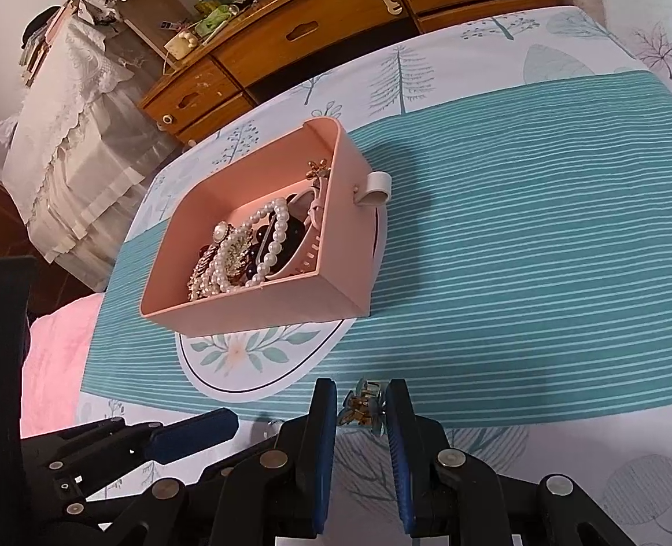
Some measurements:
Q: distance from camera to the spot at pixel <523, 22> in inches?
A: That's 10.2 inches.
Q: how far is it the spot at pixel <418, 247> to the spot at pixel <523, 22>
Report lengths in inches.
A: ~11.6 inches
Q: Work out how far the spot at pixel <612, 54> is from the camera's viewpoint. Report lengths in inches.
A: Looks like 7.3 inches.
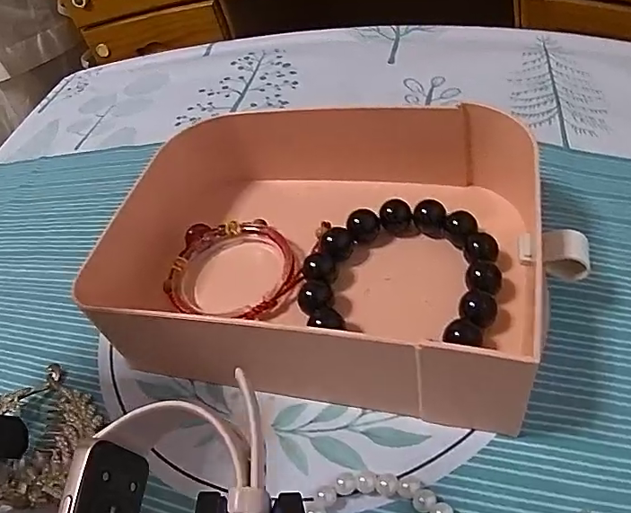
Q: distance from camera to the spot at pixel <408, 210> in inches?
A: That's 9.7 inches.
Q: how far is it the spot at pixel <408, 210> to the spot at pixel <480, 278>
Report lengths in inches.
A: ~2.0 inches
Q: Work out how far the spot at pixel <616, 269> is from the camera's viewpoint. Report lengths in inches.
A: Looks like 8.7 inches.
